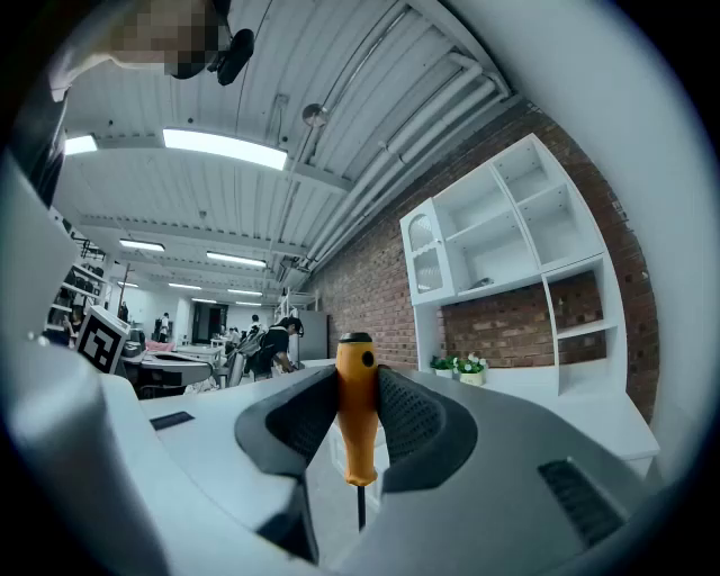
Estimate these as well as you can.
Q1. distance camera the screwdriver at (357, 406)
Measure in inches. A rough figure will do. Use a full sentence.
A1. In camera coordinates, the screwdriver at (357, 406) has a depth of 4 in.

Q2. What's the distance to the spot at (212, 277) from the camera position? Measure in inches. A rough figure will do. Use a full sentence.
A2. The spot at (212, 277) sits 151 in from the camera.

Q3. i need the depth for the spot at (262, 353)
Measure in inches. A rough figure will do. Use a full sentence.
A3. Along the camera's viewing axis, the spot at (262, 353) is 60 in out.

